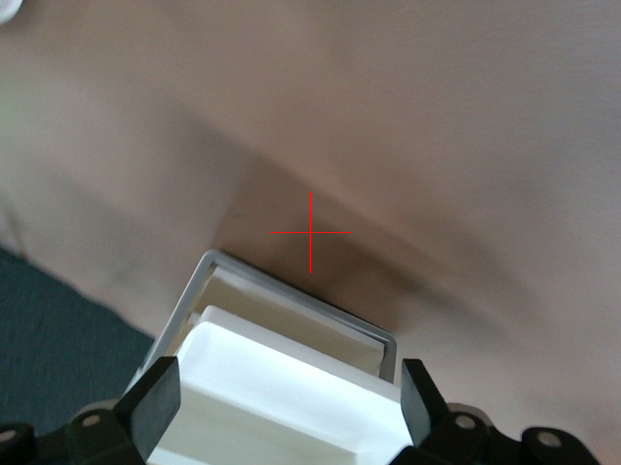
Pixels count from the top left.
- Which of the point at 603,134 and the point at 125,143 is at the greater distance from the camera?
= point at 125,143
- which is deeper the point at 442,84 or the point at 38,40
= point at 38,40
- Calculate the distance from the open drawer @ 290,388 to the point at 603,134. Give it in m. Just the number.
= 0.274
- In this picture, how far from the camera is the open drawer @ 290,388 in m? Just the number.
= 0.282
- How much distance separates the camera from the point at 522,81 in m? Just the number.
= 0.228
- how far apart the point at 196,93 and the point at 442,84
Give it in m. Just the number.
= 0.187
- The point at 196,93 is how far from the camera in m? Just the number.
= 0.299
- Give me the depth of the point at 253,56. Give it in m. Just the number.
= 0.263
